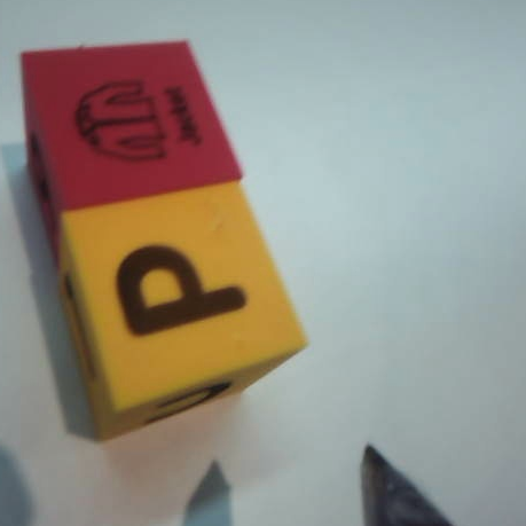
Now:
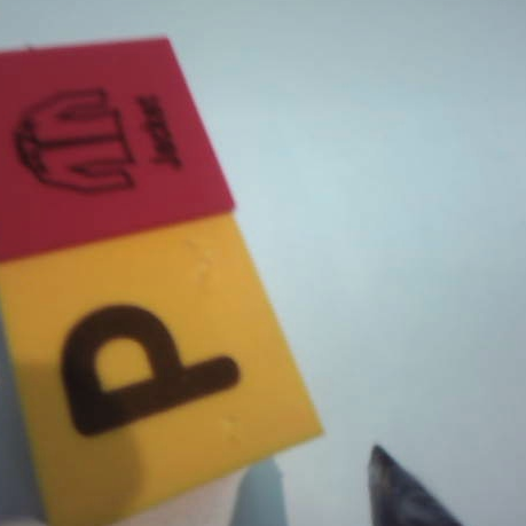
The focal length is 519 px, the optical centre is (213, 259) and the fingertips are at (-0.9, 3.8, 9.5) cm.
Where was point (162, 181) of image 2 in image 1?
[186, 154]
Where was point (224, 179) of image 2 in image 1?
[233, 154]
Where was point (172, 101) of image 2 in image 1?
[192, 92]
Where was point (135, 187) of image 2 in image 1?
[166, 157]
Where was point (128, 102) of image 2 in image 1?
[159, 92]
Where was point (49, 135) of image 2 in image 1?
[101, 116]
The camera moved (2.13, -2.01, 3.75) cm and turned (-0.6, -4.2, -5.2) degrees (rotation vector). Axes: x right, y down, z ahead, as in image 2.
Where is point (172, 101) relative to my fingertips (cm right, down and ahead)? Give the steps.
In image 1: (192, 92)
Lens distortion: small
With the camera's turn undone = (192, 92) rotated by (0.6, 4.2, 5.2) degrees = (246, 86)
Shift in x = 246 - 172 = 74 px
Pixels from centre = 246 - 213 = 33 px
Depth = (focal length · move right - pixels from centre · move ahead) / shift = (519 · 2.13 - 33 · 3.75) / 74 = (1105.47 - 123.75) / 74 = 981.72 / 74 = 13.3 cm
Right of the camera = (x - centre x) · depth / focal length = (172 - 213) · 13.3 / 519 = -1.1 cm
Down from the camera = (y - centre y) · depth / focal length = (101 - 259) · 13.3 / 519 = -4.0 cm
From the fingertips = (right, down, depth) - fingertips = (-1.1, -4.0, 13.3) - (-0.9, 3.8, 9.5) = (-0.2, -7.8, 3.8) cm
Between the fingers? no
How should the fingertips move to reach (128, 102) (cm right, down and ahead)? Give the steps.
In image 1: (159, 92)
Lens distortion: small
With the camera's turn undone = (159, 92) rotated by (0.6, 4.2, 5.2) degrees = (213, 84)
Shift in x = 213 - 128 = 85 px
Pixels from centre = 213 - 213 = 0 px
Depth = (focal length · move right - pixels from centre · move ahead) / shift = (519 · 2.13 - 0 · 3.75) / 85 = (1105.47 - 0) / 85 = 1105.47 / 85 = 13.0 cm
Right of the camera = (x - centre x) · depth / focal length = (128 - 213) · 13.0 / 519 = -2.1 cm
Down from the camera = (y - centre y) · depth / focal length = (102 - 259) · 13.0 / 519 = -3.9 cm
From the fingertips = (right, down, depth) - fingertips = (-2.1, -3.9, 13.0) - (-0.9, 3.8, 9.5) = (-1.2, -7.7, 3.5) cm
Between the fingers? no
